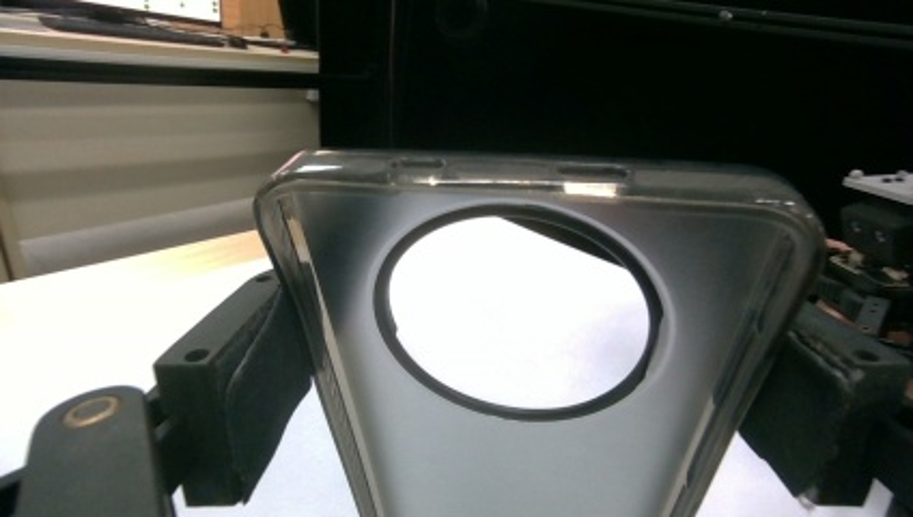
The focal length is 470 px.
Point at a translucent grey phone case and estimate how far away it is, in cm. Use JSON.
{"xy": [709, 229], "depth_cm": 6.3}
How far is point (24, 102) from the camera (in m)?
1.099
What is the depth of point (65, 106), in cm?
115.9
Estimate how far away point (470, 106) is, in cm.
148.2
